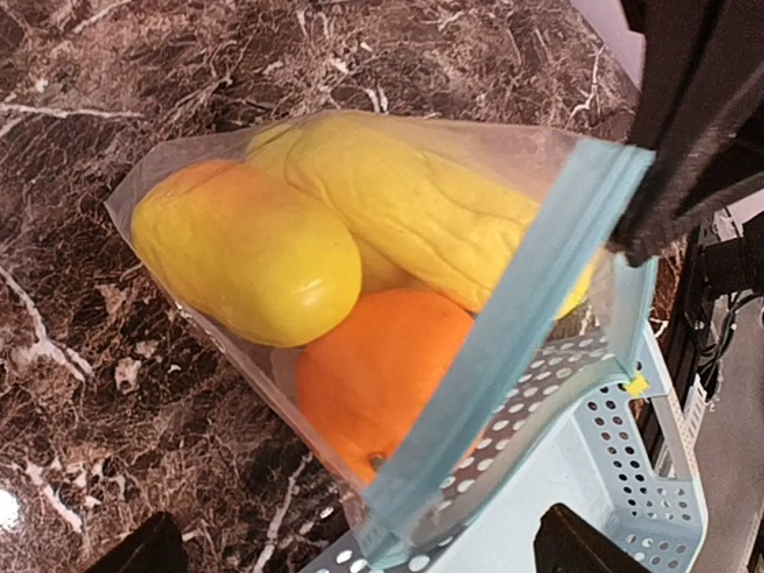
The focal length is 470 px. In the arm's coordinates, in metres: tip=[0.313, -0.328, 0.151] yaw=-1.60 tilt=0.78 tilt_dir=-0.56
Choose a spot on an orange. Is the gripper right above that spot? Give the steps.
Orange: pixel (367, 378)
Going straight down, the gripper lands at: (235, 464)
Offset right in the image: about 0.020 m
Offset up in the image: about 0.038 m
Image right, in the arm's axes = (cos(yaw), sin(yaw)) = (cos(-1.60), sin(-1.60)) = (-0.029, -1.000)
Image up, in the arm's axes = (-sin(yaw), cos(yaw)) = (1.000, -0.029)
Move = offset right * image right + offset up * image up = 0.020 * (-0.029, -1.000) + 0.038 * (1.000, -0.029) = (0.037, -0.021) m
Target = tip + move = (0.313, -0.328) + (0.037, -0.021) = (0.350, -0.349) m
Length of the move = sqrt(0.037^2 + (-0.021)^2) = 0.043 m
Lined up (within 0.02 m)? 0.043 >= 0.02, so no
